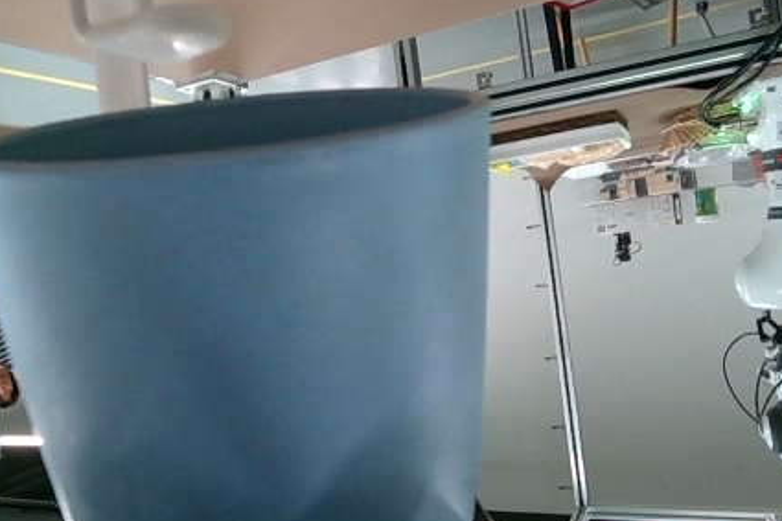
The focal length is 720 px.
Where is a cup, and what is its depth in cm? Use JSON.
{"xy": [238, 286], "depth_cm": 7.9}
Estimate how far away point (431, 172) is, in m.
0.084
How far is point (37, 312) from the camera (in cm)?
8.6
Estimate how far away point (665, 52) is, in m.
1.106
